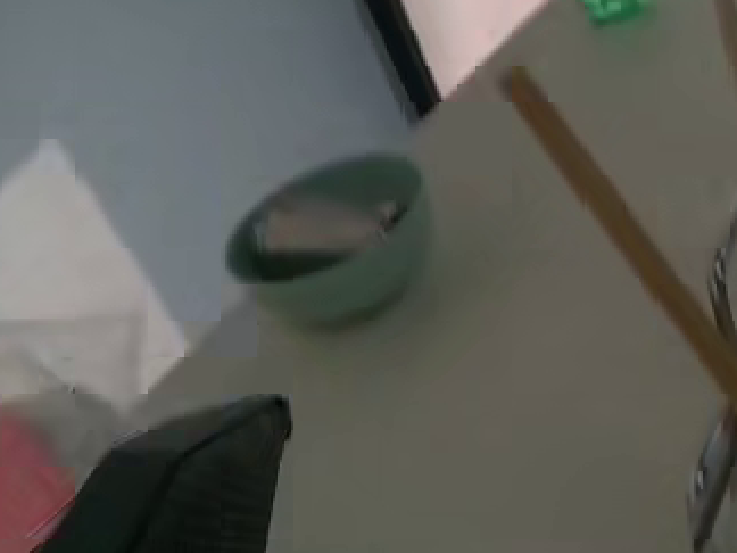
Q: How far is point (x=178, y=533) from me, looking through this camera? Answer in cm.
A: About 7.3 centimetres
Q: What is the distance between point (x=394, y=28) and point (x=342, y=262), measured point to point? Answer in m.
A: About 0.516 metres
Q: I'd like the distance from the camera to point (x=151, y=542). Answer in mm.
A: About 69 millimetres
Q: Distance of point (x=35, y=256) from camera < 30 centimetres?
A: Nope
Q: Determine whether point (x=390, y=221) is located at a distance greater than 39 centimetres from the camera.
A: Yep
